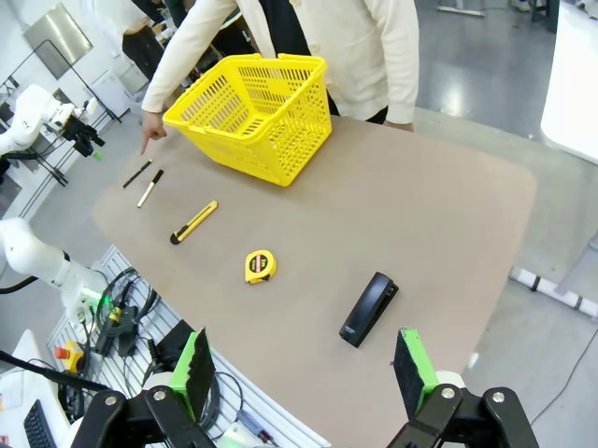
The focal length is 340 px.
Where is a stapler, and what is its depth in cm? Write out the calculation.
Position in the image: (368, 309)
Endpoints: (345, 341), (389, 278)
Apparent span = √((389 − 345)² + (341 − 278)²) = 77 px
True span ≈ 11.5 cm
Distance from the camera = focal length × true span / apparent span = 340 × 11.5 / 77 = 50.8 cm
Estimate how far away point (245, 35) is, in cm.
205.1
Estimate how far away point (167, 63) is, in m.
0.82
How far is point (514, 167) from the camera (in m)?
0.56
